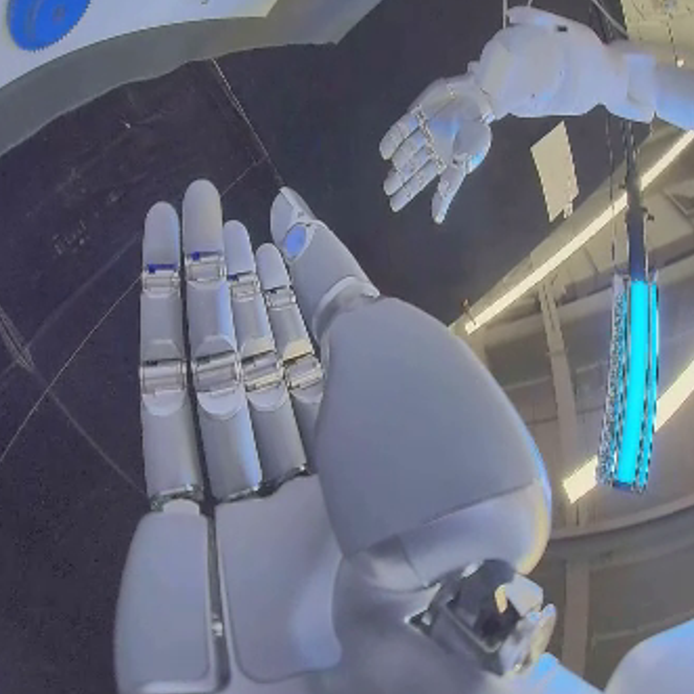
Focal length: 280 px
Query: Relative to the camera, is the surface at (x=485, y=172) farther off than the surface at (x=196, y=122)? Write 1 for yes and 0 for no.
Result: 1
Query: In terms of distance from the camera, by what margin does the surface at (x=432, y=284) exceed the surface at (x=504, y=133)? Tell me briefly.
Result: My estimate is 31.5 cm.
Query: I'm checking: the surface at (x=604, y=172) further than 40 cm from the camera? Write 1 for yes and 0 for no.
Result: 1
